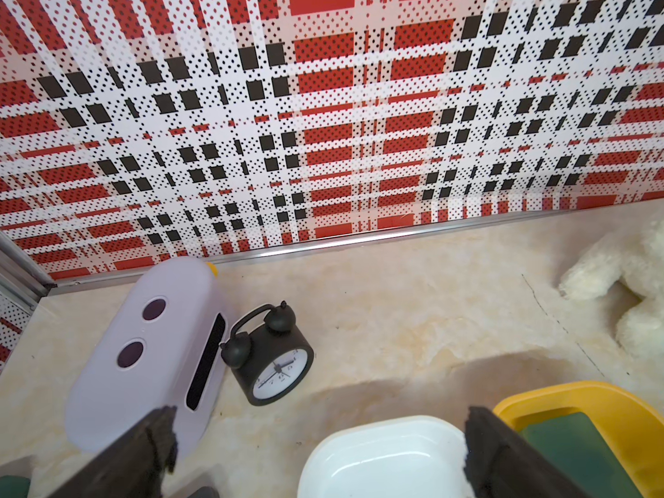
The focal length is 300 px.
**To find the lilac box located at (150, 354) in a copy of this photo flipped top-to-bottom, should you look on the right or left?**
left

**Suppose a robot must pull the lilac box located at (150, 354), not push it, so it ends up further off-centre in the image. Which side of the lilac box located at (150, 354) should the gripper hold, right or left?**
left

